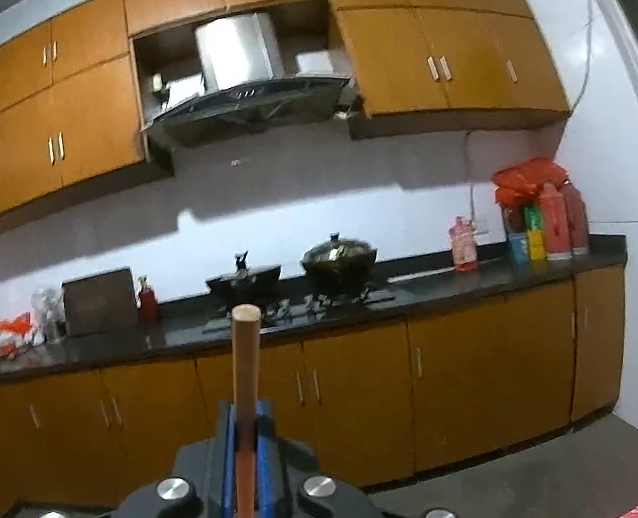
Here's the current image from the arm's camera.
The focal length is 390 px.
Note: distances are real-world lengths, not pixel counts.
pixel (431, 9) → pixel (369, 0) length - 0.3 metres.
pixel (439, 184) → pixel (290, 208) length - 0.8 metres.
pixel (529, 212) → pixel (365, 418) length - 1.3 metres.
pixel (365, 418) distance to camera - 1.4 metres.
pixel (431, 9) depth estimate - 1.5 metres.
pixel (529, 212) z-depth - 1.8 metres.
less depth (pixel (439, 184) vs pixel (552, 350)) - Pixel (552, 350).
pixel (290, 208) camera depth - 1.9 metres.
